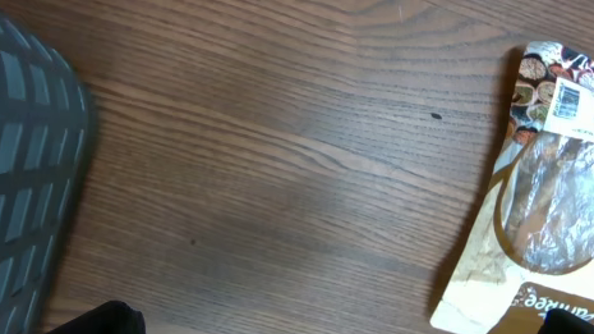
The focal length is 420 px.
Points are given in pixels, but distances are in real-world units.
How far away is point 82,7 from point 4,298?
197 millimetres

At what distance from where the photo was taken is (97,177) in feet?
1.027

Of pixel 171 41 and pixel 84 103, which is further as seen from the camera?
pixel 171 41

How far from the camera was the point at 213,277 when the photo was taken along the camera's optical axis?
0.315m

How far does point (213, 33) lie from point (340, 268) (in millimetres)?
196

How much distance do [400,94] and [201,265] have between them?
196mm

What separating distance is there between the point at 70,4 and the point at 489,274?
0.346 metres

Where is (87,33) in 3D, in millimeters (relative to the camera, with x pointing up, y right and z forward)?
(93, -146, 309)

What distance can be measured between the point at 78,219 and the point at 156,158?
0.072 meters

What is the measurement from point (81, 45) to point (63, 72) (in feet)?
0.239

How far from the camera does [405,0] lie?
0.305 metres

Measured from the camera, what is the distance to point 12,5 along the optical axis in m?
0.308

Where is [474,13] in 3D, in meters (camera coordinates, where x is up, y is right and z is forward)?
(0.116, 0.135, 0.305)

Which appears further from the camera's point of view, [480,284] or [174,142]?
[174,142]

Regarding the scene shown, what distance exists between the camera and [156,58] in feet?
1.013

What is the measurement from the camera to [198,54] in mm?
308

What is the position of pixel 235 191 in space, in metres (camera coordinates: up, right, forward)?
(-0.018, -0.044, 0.312)

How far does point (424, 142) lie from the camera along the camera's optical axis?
0.309 meters

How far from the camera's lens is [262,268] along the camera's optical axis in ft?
1.032

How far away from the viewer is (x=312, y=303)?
0.316m

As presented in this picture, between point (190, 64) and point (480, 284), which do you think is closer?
point (480, 284)
